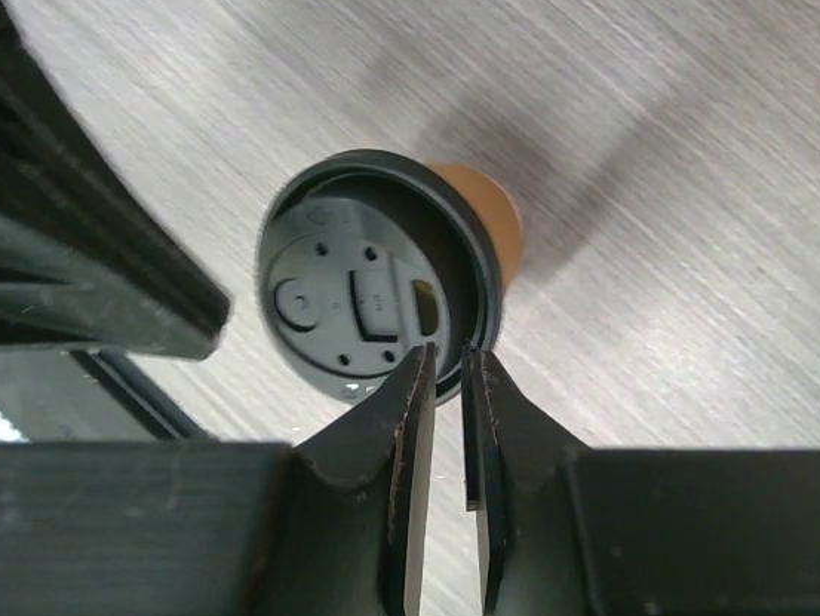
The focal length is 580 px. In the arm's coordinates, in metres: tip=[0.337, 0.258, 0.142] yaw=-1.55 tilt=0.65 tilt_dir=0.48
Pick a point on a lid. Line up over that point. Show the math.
Lid: pixel (372, 291)
Where the gripper would land: (486, 320)
Gap right in the picture ≈ -0.032 m
Gap up in the picture ≈ 0.010 m
Picture right, in the arm's axes = (cos(yaw), sin(yaw)) = (cos(-1.55), sin(-1.55)) = (0.021, -1.000)
Picture up, in the arm's axes = (-sin(yaw), cos(yaw)) = (1.000, 0.021)
Move = gap right · picture right + gap up · picture up = -0.032 · (0.021, -1.000) + 0.010 · (1.000, 0.021) = (0.009, 0.032) m
Target = tip + move = (0.337, 0.258) + (0.009, 0.032) = (0.346, 0.290) m
Length of the move = √(0.009² + 0.032²) = 0.033 m
Lined up before moving (within 0.02 m)? 0.033 ≥ 0.02, so no
